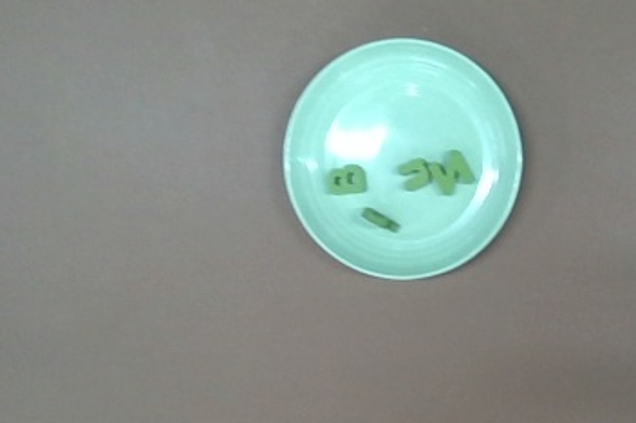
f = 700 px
the green plate at (374, 98) width (real) - 20.3 cm
